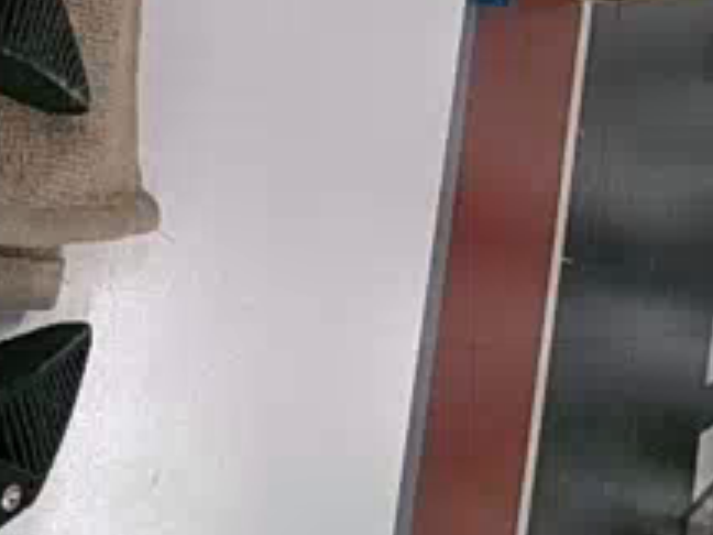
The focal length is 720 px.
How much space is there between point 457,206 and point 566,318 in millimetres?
1176

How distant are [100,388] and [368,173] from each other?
153mm

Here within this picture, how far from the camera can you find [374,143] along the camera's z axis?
12.76 inches

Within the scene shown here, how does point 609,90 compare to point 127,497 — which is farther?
point 609,90

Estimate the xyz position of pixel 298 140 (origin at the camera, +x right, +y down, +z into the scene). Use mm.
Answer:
(-23, -51, 283)

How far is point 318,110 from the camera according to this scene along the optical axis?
0.291 m

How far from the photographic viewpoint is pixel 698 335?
5.421m

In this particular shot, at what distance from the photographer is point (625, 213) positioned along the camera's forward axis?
142.22 inches

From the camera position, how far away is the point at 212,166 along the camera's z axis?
248 millimetres

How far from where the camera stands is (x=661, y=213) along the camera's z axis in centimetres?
423.0

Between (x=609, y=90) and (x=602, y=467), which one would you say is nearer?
(x=609, y=90)

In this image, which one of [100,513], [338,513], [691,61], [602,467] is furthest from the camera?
[691,61]

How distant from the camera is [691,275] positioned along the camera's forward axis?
5.012 metres

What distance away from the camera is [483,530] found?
2.609m

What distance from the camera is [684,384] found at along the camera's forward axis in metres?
5.214

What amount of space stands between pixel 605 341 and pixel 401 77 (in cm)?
346.3

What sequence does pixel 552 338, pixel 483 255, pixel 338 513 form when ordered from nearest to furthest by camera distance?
pixel 338 513 → pixel 483 255 → pixel 552 338

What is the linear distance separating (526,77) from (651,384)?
8.814 ft

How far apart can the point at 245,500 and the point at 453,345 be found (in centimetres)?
199.6

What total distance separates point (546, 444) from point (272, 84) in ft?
9.855

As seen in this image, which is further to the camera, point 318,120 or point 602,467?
point 602,467

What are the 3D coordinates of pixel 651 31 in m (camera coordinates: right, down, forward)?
(1.546, -1.239, 3.686)

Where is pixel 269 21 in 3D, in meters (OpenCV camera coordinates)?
(-0.033, -0.092, 0.260)
